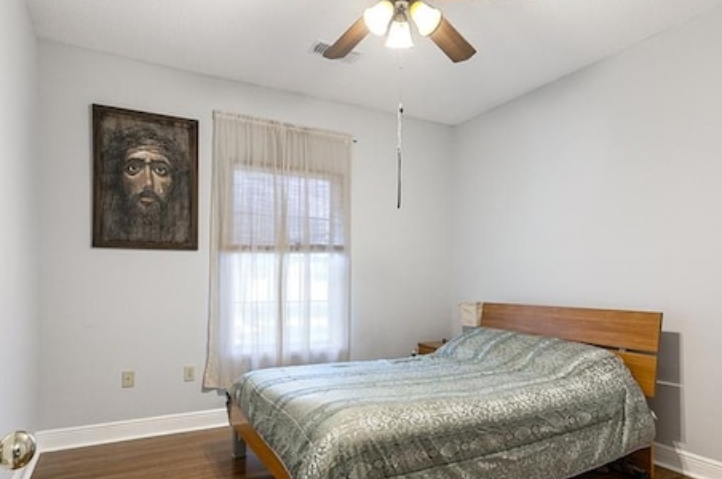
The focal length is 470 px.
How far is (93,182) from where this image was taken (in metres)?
3.47

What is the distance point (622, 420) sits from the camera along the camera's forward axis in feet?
8.09

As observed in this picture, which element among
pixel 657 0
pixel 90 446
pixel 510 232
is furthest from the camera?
pixel 510 232

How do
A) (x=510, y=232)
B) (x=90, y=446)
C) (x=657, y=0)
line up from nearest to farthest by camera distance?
(x=657, y=0) < (x=90, y=446) < (x=510, y=232)

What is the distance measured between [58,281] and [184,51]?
1.78 meters

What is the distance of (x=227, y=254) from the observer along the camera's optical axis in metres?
3.79

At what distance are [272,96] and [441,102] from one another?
4.83 feet

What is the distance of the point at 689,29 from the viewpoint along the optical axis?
281 cm

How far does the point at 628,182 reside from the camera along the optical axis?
3.10m

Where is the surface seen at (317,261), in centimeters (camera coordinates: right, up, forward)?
(-37, -20, 413)

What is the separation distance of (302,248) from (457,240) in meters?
1.65

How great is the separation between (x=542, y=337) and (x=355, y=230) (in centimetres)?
191

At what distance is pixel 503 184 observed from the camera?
419 cm

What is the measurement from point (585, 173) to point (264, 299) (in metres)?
2.66

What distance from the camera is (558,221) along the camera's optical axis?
3.60 meters

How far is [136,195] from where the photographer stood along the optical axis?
3.57 meters

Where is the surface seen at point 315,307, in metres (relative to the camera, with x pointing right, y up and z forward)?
(-0.38, -0.59, 4.09)

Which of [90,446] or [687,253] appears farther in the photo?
[90,446]

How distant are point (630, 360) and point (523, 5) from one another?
2170mm

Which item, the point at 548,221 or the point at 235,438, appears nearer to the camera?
the point at 235,438

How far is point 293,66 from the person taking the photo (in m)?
3.62

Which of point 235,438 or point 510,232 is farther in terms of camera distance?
point 510,232

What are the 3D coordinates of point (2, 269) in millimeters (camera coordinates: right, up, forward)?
(-1621, -142, 2270)
